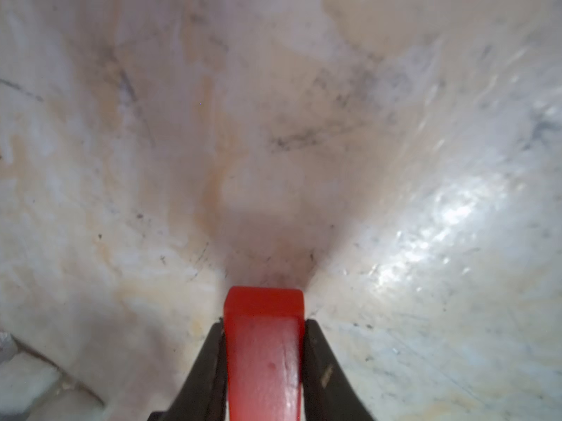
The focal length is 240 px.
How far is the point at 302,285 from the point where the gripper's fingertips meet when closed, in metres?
0.03

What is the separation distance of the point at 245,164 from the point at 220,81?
28 mm

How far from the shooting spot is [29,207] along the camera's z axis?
0.14 meters

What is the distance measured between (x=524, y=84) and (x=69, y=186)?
0.19m

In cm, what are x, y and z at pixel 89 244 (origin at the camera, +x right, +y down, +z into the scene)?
(-12.2, 2.0, 14.0)

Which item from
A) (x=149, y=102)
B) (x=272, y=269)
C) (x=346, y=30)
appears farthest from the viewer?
(x=272, y=269)

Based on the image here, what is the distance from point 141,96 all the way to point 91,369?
0.31 metres

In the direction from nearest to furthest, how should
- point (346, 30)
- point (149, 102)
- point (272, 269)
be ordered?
point (346, 30), point (149, 102), point (272, 269)

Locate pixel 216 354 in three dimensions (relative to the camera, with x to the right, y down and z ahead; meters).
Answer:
(-0.021, 0.043, 0.074)

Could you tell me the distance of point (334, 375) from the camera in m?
0.07

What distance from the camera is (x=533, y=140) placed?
66 mm

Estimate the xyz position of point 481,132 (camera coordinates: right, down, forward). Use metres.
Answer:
(0.053, -0.020, 0.068)

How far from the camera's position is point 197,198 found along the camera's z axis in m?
0.10

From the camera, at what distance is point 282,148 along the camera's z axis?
0.08m

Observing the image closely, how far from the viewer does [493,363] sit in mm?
103

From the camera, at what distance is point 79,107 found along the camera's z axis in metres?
0.10

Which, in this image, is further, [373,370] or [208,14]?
[373,370]

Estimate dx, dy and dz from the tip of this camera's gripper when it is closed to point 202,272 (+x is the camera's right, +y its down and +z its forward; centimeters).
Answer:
(-3.5, -1.9, 2.8)

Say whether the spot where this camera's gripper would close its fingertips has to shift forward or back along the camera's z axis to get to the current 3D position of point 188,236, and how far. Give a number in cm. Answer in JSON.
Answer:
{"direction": "forward", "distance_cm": 1.9}

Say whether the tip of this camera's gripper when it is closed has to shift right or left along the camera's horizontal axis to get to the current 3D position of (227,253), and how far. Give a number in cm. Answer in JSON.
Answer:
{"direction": "left", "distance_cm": 1.8}

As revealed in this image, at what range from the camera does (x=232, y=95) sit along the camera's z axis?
0.258 feet

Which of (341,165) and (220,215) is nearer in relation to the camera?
(341,165)

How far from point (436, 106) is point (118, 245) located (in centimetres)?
16.0

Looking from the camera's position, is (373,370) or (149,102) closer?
(149,102)

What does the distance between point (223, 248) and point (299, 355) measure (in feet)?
0.17

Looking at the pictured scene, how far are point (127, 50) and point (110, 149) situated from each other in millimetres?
42

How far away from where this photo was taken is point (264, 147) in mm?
84
